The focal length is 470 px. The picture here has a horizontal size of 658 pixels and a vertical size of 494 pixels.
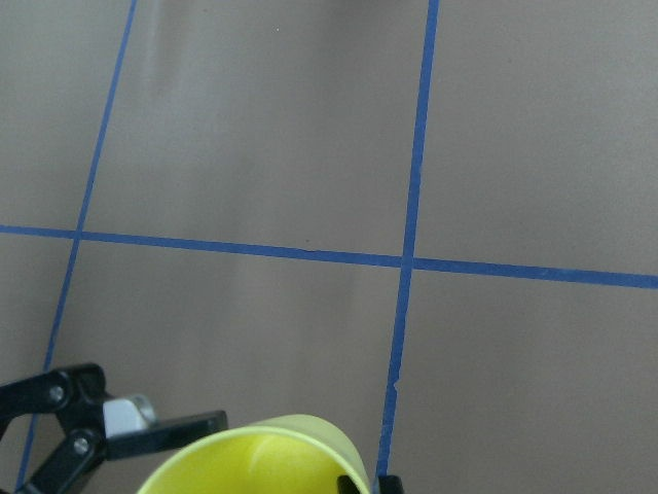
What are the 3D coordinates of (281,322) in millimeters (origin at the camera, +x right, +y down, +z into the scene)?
(-45, 72, 443)

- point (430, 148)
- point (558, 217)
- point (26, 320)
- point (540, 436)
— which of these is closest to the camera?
point (540, 436)

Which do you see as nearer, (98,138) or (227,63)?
(227,63)

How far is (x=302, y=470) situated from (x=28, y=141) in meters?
0.618

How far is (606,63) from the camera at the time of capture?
0.389 meters

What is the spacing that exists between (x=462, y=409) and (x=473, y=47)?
1.037ft

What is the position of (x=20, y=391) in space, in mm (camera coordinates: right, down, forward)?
(-174, 82, 266)

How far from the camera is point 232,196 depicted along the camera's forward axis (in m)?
0.493

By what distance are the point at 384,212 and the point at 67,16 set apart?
554 mm

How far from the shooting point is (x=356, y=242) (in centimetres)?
43.4

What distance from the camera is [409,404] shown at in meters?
0.387

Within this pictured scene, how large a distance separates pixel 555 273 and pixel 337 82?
0.272m

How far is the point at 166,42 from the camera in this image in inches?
22.70

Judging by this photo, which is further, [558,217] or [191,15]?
[191,15]

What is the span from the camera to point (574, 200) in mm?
375

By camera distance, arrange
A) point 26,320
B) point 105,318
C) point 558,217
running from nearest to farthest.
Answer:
point 558,217
point 105,318
point 26,320

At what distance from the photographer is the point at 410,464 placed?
1.236 ft

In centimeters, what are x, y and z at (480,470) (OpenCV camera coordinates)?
(11.4, 17.1, 35.8)

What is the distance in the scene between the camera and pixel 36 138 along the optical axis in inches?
24.63

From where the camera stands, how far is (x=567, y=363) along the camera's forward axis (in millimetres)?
353

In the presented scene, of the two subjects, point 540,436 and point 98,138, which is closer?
point 540,436

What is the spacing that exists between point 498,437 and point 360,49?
0.374 m

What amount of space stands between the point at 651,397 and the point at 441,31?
35.1cm
